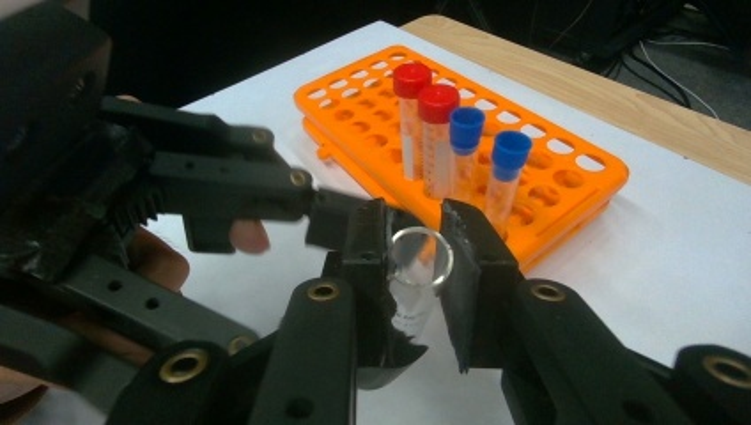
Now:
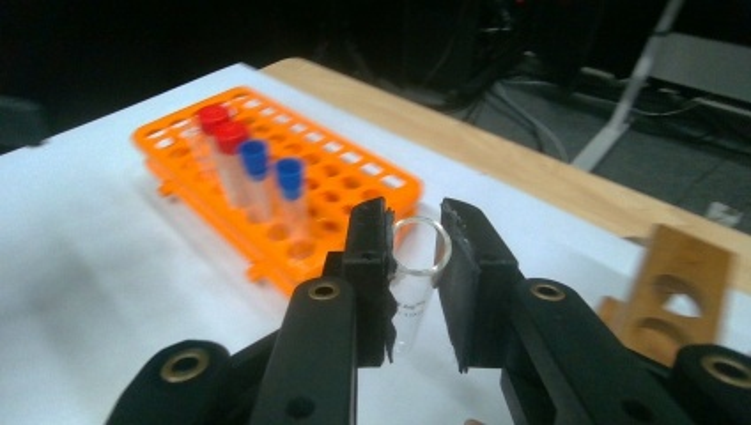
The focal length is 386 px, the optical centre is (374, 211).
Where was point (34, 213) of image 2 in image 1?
hidden
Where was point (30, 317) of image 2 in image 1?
[211, 268]
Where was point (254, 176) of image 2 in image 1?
[463, 148]
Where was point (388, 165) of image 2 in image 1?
[581, 143]
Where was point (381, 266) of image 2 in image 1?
on the gripper
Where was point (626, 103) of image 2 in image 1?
out of view
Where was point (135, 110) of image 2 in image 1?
[283, 69]
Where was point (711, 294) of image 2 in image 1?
out of view
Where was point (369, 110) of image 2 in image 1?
[526, 74]
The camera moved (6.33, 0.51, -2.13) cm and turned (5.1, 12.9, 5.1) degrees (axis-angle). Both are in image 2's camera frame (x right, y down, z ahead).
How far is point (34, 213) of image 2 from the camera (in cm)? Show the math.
Match in image 1: hidden, so can't triangulate
Estimated depth ≈ 33.7 cm
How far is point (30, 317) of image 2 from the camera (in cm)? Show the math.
Match in image 1: (211, 268)
Lens distortion: small
With the camera's turn undone = (211, 268) rotated by (-5.1, -12.9, -5.1) degrees = (99, 335)
Parallax in x = 99 − 30 = 69 px
Pixels from centre = 99 − 374 = -275 px
Depth = (focal length × move right − pixels from centre × move ahead) / parallax = (386 × 6.33 − (-275) × (-2.13)) / 69 = (2443.38 − 585.75) / 69 = 1857.63 / 69 = 26.9 cm
